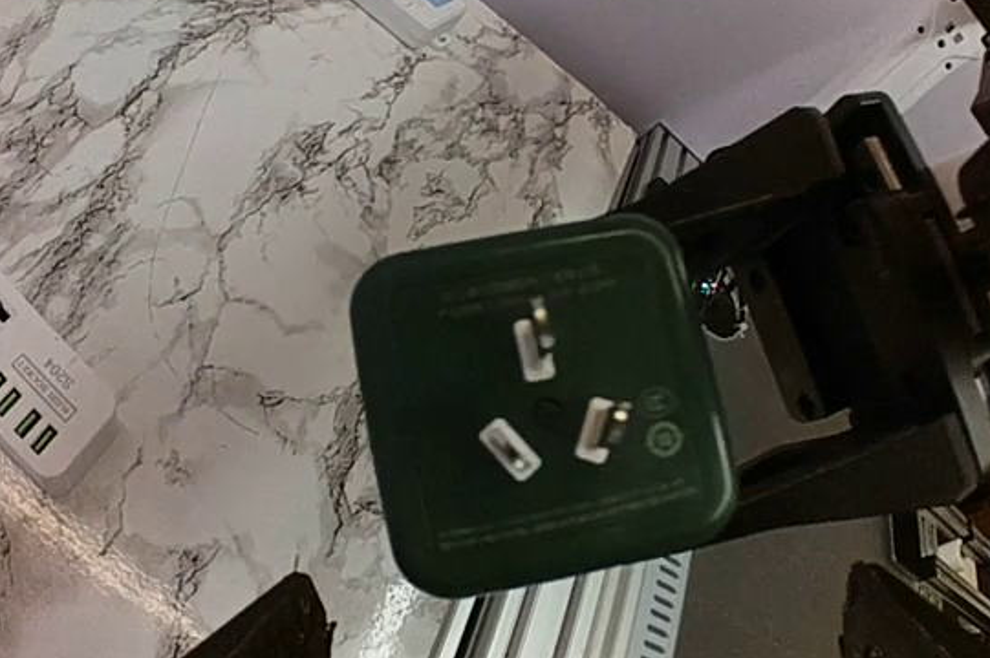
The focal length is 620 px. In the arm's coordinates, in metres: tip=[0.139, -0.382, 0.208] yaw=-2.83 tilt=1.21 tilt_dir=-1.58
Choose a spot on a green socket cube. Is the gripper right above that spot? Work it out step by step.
Green socket cube: pixel (484, 518)
Going straight down, the gripper lands at: (290, 644)
Error right in the picture ≈ -0.022 m (measured in the arm's xy plane; from this camera angle, the point appears right of the landing spot)
Error up in the picture ≈ 0.012 m
Picture right, in the arm's axes = (cos(yaw), sin(yaw)) = (cos(-2.83), sin(-2.83)) = (-0.952, -0.307)
Picture up, in the arm's axes = (-sin(yaw), cos(yaw)) = (0.307, -0.952)
Move = error right × picture right + error up × picture up = -0.022 × (-0.952, -0.307) + 0.012 × (0.307, -0.952) = (0.025, -0.005) m
Goal = tip + move = (0.139, -0.382) + (0.025, -0.005) = (0.164, -0.387) m
Length of the move = √(0.025² + (-0.005)²) = 0.025 m
Lined up (within 0.02 m)? 0.025 ≥ 0.02, so no
